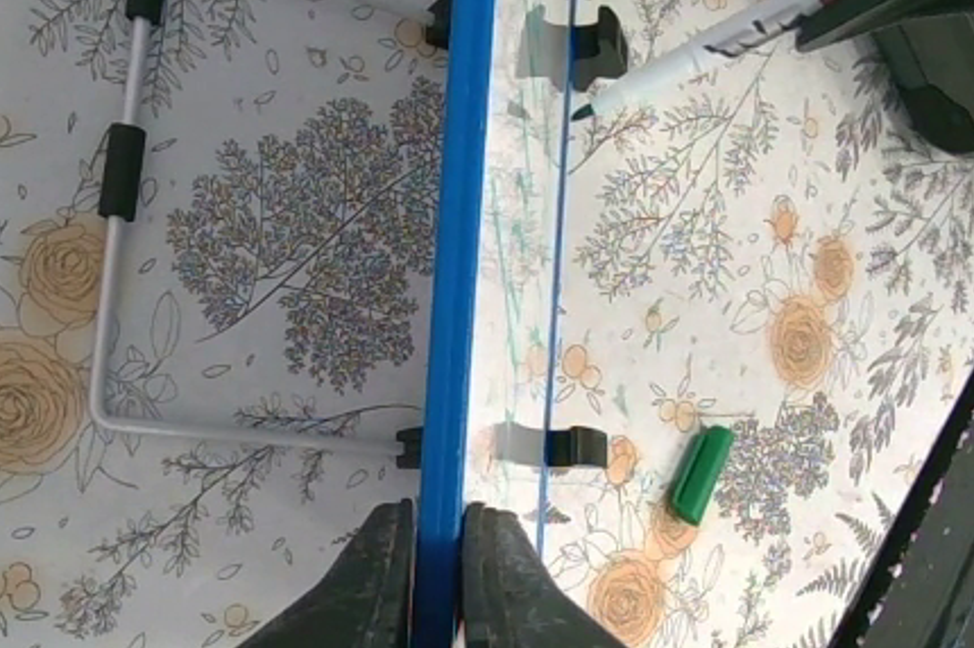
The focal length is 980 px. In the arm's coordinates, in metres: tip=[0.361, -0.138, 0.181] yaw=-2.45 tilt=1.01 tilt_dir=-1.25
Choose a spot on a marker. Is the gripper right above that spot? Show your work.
Marker: pixel (755, 26)
Where the gripper would land: (176, 488)
Gap right in the picture ≈ 0.112 m
Gap up in the picture ≈ 0.120 m
Picture right, in the arm's axes = (cos(yaw), sin(yaw)) = (cos(-2.45), sin(-2.45)) = (-0.770, -0.638)
Picture up, in the arm's axes = (-sin(yaw), cos(yaw)) = (0.638, -0.770)
Move = gap right × picture right + gap up × picture up = 0.112 × (-0.770, -0.638) + 0.120 × (0.638, -0.770) = (-0.010, -0.164) m
Goal = tip + move = (0.361, -0.138) + (-0.010, -0.164) = (0.351, -0.302) m
Distance to move = √((-0.010)² + (-0.164)²) = 0.164 m
Lined up (within 0.02 m)? 0.164 ≥ 0.02, so no
